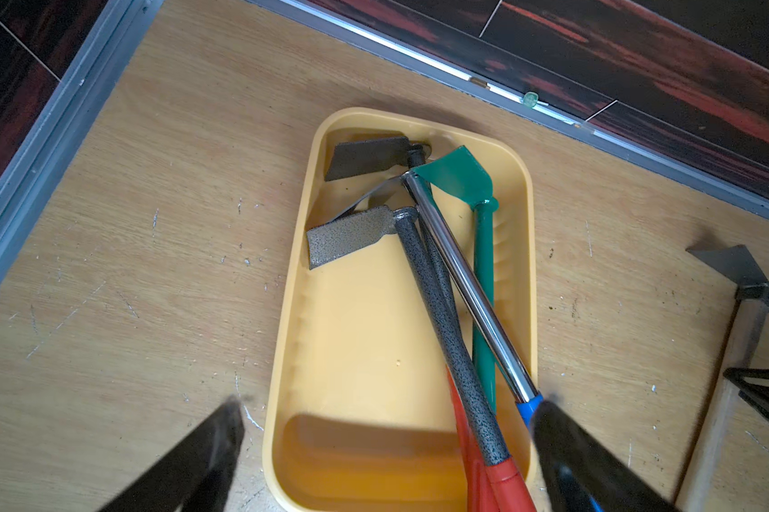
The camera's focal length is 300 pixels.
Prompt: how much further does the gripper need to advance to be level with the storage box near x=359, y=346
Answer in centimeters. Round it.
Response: ~19 centimeters

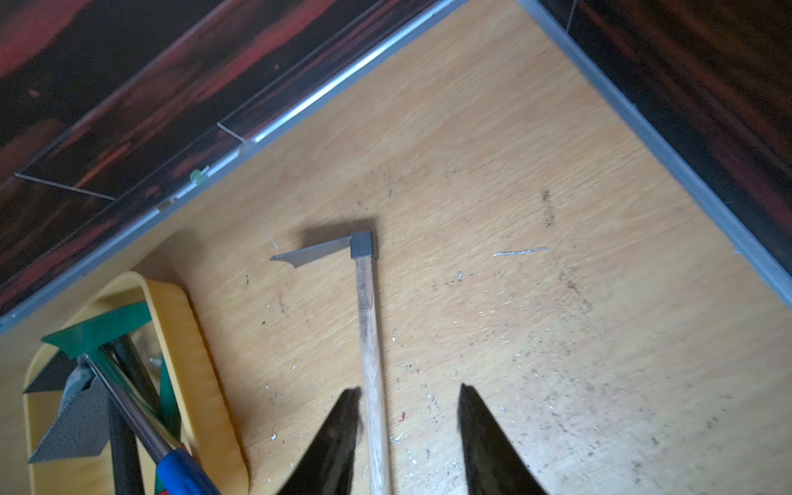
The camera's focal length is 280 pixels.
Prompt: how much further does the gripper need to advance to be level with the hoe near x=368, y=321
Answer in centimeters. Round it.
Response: ~21 centimeters

